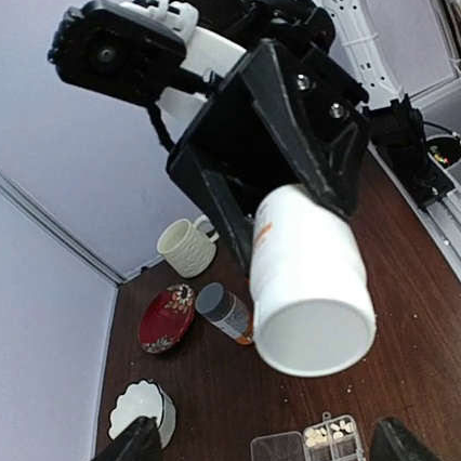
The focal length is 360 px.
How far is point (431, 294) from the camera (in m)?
0.442
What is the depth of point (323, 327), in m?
0.082
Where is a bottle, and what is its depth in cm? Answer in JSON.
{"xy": [218, 304], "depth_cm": 49.5}
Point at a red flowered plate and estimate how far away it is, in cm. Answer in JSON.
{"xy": [168, 317], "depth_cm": 70.8}
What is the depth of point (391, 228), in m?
0.547
